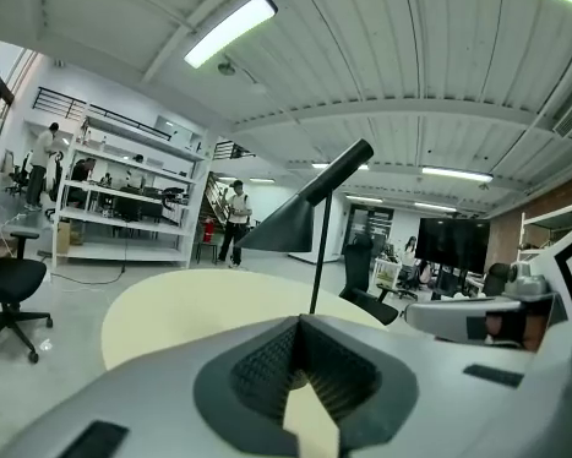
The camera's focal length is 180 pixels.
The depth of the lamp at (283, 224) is 0.34 meters.
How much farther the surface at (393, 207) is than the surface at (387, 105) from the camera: 2.69 meters.
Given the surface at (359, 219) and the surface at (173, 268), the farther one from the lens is the surface at (359, 219).
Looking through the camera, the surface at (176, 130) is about 7.22 meters away.
